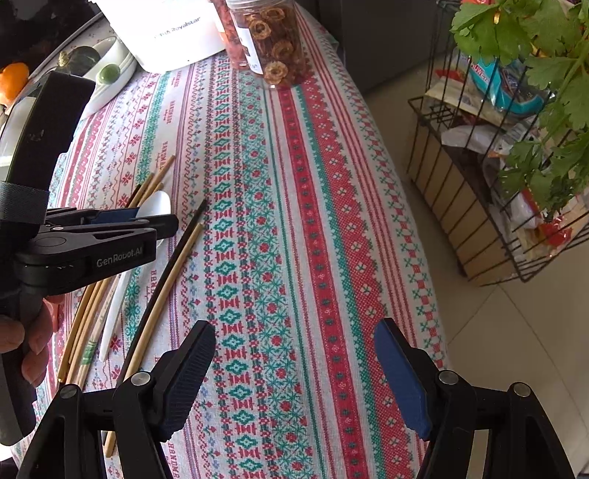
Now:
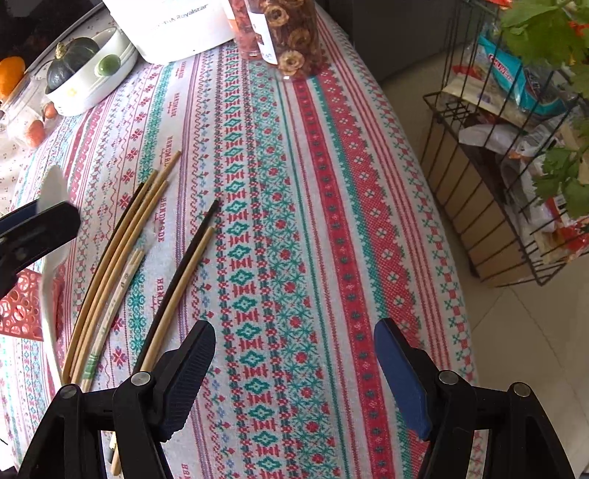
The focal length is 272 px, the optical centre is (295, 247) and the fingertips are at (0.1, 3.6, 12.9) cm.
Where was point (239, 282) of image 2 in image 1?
[222, 272]
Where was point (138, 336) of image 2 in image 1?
[132, 323]
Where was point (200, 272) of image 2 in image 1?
[189, 264]
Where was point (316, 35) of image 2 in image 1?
[299, 46]
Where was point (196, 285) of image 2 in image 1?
[185, 276]
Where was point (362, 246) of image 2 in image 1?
[333, 239]
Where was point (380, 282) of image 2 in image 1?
[348, 271]
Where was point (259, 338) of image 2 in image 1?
[239, 323]
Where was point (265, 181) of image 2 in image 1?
[248, 182]
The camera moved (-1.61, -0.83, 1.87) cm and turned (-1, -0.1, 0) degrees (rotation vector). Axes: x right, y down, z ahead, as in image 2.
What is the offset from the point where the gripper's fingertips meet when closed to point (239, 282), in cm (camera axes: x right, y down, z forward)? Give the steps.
Match in image 1: (222, 272)
Lens distortion: small
Corrected for the turn = (222, 272) rotated by (1, 0.1, 0) degrees = (223, 267)
Shift in x = 223 − 239 = -16 px
Pixels from centre = 223 − 295 = -72 px
Depth = (focal length × move right − pixels from centre × move ahead) ÷ shift = (272 × (-1.61) − (-72) × 1.87) ÷ (-16) = (-437.92 − (-134.64)) ÷ (-16) = -303.28 ÷ (-16) = 19.0 cm
Right of the camera = (x − centre x) × depth ÷ focal length = (239 − 295) × 19.0 ÷ 272 = -3.9 cm
Down from the camera = (y − centre y) × depth ÷ focal length = (282 − 247) × 19.0 ÷ 272 = 2.4 cm
From the fingertips = (right, down, depth) − fingertips = (-3.9, 2.4, 19.0) − (0.1, 3.6, 12.9) = (-4.0, -1.2, 6.1) cm
Is that point where the fingertips would close? no
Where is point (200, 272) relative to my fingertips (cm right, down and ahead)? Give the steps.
Match in image 1: (189, 264)
Lens distortion: small
Corrected for the turn = (189, 264) rotated by (1, 0.1, 0) degrees = (190, 259)
Shift in y = 259 − 272 = -13 px
Pixels from centre = 259 − 247 = 12 px
Depth = (focal length × move down − pixels from centre × move ahead) ÷ shift = (272 × (-0.83) − 12 × 1.87) ÷ (-13) = (-225.76 − 22.44) ÷ (-13) = -248.2 ÷ (-13) = 19.1 cm
Right of the camera ≈ -7.0 cm
Down from the camera ≈ 1.8 cm
From the fingertips = (right, down, depth) − fingertips = (-7.0, 1.8, 19.1) − (0.1, 3.6, 12.9) = (-7.1, -1.8, 6.2) cm
Is that point where the fingertips would close? no
